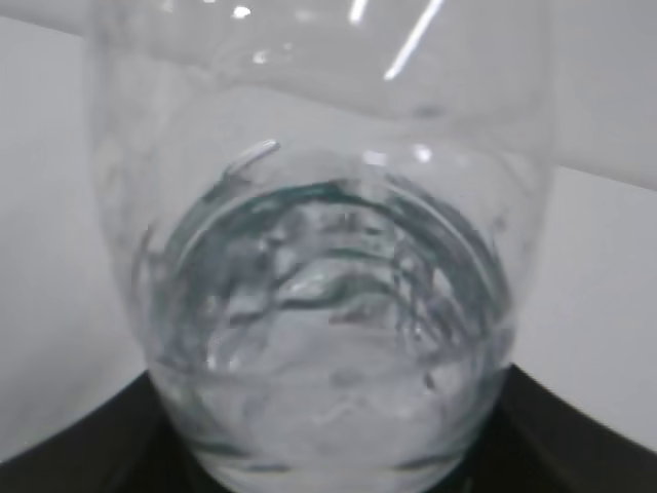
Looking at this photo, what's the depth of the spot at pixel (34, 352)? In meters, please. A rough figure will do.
0.28 meters
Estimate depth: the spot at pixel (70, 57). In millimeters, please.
543 millimeters
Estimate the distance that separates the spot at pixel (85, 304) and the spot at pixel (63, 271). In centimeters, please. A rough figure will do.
3 centimeters
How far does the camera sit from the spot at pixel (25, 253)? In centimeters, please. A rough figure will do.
34 centimeters
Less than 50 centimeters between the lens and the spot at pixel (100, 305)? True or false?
True
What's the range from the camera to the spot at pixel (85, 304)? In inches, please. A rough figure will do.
12 inches
